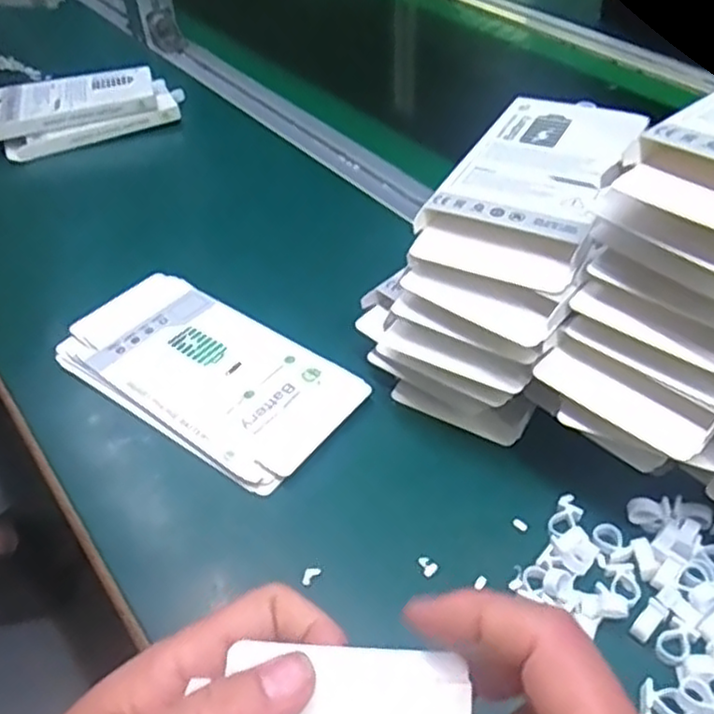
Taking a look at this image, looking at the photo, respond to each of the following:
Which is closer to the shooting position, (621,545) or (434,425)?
(621,545)

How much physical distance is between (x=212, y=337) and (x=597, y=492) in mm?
240

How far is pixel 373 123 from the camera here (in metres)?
1.094

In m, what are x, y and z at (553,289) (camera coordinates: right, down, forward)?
(0.088, -0.030, 0.317)

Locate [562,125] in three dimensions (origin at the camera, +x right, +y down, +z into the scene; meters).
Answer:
(0.114, -0.128, 0.394)

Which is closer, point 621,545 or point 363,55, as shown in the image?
point 621,545

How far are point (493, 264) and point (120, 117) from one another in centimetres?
44.0

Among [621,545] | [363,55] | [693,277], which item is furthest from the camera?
[363,55]

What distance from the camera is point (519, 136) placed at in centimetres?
38.9

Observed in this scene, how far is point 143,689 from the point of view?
21.3 cm

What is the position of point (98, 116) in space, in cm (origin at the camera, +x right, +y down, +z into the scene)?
(-22.8, -21.3, 62.7)

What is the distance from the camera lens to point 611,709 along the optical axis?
0.177 meters

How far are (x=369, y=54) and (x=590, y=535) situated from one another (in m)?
0.869

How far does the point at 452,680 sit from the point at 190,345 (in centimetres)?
27.4

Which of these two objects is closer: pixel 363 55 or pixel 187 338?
pixel 187 338

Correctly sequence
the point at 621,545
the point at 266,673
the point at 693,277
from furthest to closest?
the point at 621,545, the point at 693,277, the point at 266,673

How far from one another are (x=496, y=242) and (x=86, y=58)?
68.6cm

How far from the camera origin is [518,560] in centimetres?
33.5

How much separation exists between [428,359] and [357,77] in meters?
0.803

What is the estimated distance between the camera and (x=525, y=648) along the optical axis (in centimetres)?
19.2

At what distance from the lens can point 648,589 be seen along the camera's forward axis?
31.3 centimetres

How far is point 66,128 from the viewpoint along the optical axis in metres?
0.627

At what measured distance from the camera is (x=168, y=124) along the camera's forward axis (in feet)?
2.108
